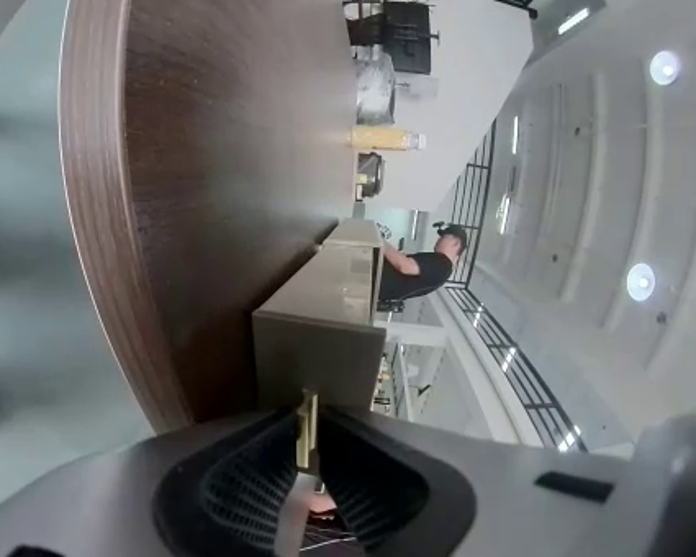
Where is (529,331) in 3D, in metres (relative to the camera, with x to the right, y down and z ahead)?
(4.598, 1.293, 5.645)

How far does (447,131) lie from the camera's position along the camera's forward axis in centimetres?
348.7

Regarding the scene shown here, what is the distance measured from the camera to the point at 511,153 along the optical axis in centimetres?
691.6

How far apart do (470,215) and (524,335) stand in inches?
130.13

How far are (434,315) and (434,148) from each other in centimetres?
277.8

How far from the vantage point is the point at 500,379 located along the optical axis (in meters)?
2.684

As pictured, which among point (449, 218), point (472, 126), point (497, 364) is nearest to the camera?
point (497, 364)

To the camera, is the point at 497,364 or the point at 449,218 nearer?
the point at 497,364

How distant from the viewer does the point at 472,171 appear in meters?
5.196

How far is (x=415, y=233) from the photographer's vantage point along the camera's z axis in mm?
6343

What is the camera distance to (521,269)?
645.2 centimetres

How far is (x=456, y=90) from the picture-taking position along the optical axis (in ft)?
10.645

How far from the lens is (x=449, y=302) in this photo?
468.3 cm

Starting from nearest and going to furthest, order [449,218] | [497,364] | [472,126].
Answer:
1. [497,364]
2. [472,126]
3. [449,218]

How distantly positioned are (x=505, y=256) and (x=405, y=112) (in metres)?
5.832

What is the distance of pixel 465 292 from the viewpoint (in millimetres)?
5971

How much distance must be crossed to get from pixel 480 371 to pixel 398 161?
313.7 centimetres

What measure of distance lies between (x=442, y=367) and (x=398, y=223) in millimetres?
3718

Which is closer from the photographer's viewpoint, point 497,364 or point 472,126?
point 497,364

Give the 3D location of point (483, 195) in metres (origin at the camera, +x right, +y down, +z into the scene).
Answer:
(3.162, -1.882, 5.383)

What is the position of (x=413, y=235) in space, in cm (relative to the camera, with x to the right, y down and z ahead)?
(170.7, -111.9, 641.3)

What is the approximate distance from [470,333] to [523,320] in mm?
3577
